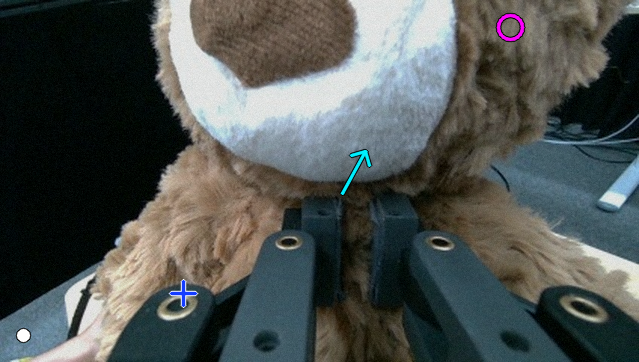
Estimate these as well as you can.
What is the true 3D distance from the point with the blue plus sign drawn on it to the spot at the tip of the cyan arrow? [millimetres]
50

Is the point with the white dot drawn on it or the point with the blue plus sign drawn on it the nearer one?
point with the blue plus sign drawn on it

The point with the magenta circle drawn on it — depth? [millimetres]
73

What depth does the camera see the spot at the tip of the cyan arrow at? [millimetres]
79

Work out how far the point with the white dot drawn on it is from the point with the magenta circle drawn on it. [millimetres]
1659

